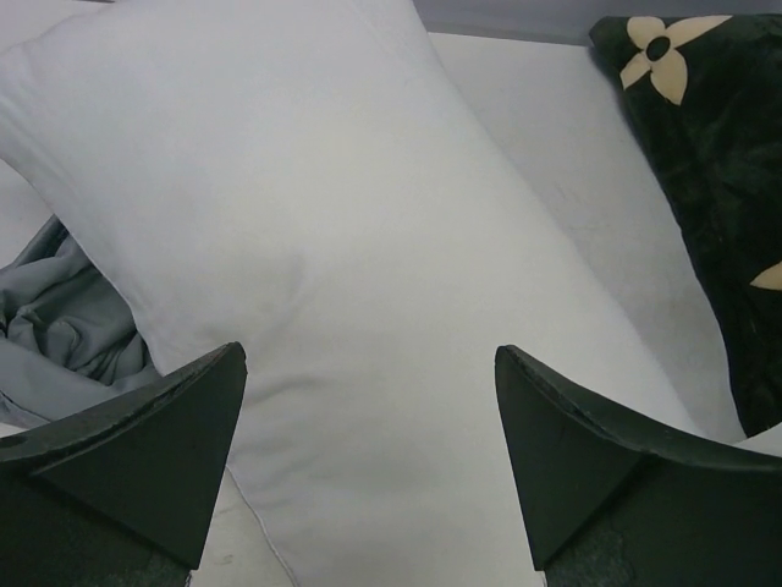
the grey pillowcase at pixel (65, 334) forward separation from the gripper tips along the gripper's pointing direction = 12 cm
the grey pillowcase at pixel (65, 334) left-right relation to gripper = left
